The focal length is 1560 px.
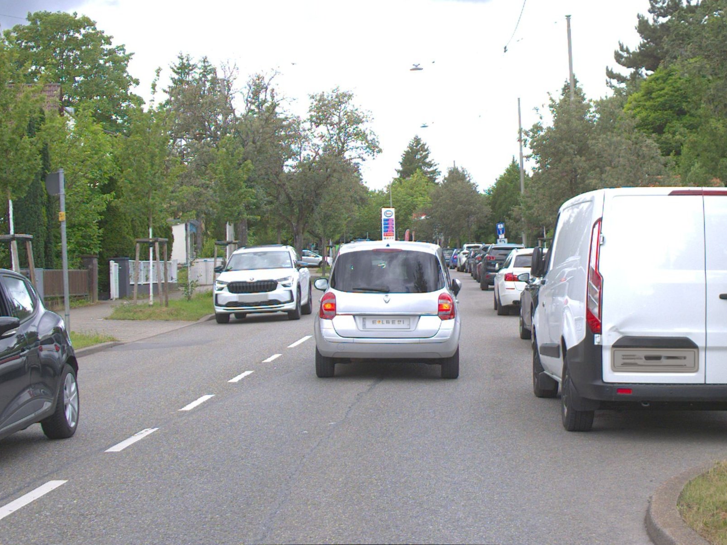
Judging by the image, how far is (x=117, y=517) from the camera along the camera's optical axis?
8869 millimetres

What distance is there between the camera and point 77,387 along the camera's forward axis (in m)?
12.6

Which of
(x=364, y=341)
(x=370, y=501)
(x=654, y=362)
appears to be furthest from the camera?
(x=364, y=341)

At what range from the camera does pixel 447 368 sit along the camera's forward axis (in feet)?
57.5

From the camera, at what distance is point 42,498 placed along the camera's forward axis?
9.58 m

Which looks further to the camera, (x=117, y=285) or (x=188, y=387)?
(x=117, y=285)

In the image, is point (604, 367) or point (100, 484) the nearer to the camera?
point (100, 484)

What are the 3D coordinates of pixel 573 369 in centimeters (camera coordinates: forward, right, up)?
(1336, 180, -82)

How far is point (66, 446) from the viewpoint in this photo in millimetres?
12424

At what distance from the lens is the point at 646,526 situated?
8597mm

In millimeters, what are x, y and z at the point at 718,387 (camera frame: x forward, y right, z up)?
(11752, 2677, -859)

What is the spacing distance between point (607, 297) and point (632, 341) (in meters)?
0.40

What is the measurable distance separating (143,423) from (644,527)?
21.2 ft

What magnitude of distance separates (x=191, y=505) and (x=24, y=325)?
13.0 feet

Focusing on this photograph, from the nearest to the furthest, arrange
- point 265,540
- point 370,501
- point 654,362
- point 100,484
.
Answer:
point 265,540 < point 370,501 < point 100,484 < point 654,362

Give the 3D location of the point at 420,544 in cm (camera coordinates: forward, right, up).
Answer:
(812, 30, -141)

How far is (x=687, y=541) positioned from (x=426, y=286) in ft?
30.4

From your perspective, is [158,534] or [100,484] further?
[100,484]

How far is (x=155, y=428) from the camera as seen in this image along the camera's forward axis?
44.2ft

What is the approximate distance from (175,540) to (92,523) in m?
0.73

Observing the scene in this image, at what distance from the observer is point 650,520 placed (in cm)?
882

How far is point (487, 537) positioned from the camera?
8.31m

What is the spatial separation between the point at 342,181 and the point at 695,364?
6002 centimetres
